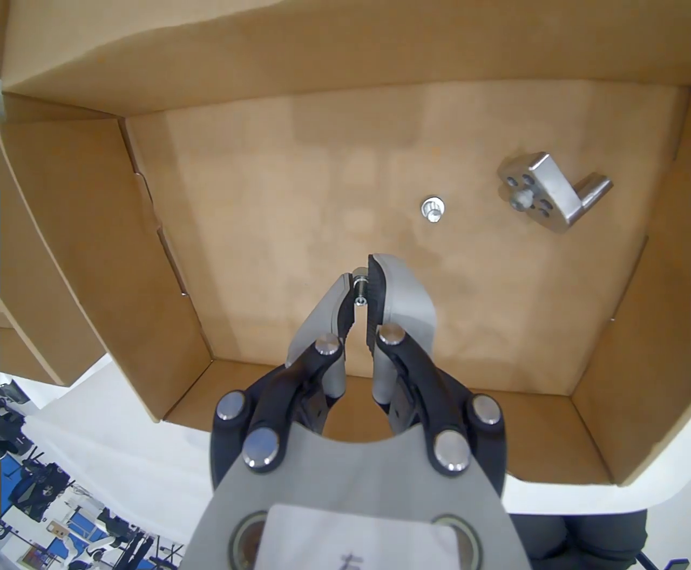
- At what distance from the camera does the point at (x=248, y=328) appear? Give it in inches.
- 8.3 inches
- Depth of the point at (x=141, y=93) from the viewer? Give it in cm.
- 11.7 centimeters
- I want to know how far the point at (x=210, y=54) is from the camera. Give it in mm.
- 90 millimeters
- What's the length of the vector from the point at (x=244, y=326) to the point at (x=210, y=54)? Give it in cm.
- 17.7 centimeters
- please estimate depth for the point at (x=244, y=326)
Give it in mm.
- 210 millimeters
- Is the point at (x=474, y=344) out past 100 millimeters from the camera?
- yes
